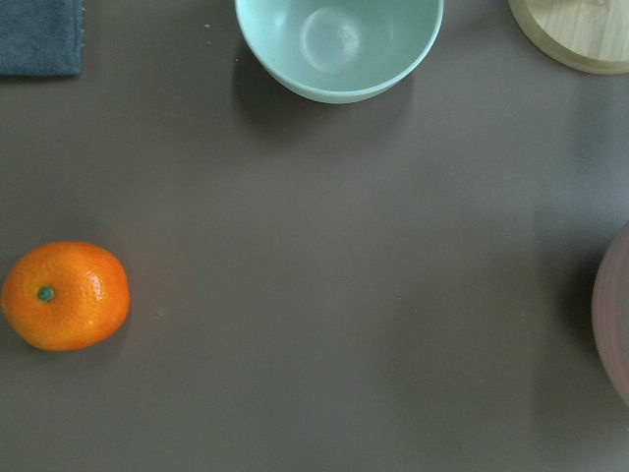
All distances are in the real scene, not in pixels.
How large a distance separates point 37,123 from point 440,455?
377mm

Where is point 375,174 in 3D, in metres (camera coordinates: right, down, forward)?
(0.045, -0.044, 0.336)

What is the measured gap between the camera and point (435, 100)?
1.126 feet

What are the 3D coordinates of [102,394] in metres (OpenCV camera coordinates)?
(-0.148, 0.111, 0.315)

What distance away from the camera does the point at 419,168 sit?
1.106 ft

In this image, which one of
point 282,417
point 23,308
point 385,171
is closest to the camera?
point 23,308

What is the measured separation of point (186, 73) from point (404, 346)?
0.847ft

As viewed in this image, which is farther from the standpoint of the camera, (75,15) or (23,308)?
(75,15)

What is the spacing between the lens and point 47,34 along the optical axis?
33.2cm

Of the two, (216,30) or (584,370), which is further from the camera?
(216,30)

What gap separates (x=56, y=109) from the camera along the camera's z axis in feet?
1.11

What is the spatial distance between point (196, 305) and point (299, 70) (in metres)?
0.19

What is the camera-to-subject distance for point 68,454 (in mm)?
311

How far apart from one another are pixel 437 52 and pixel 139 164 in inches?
9.47

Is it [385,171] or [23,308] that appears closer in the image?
[23,308]

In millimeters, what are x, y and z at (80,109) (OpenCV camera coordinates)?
(-176, -93, 338)

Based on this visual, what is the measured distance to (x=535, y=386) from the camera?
0.32m

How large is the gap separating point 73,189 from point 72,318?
108 millimetres

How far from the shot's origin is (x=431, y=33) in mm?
290

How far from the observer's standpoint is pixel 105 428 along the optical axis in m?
0.31

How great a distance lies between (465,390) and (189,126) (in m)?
0.28

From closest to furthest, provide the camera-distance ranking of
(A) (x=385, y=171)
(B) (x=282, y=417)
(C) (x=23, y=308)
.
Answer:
(C) (x=23, y=308) < (B) (x=282, y=417) < (A) (x=385, y=171)

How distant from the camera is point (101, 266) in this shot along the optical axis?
288mm
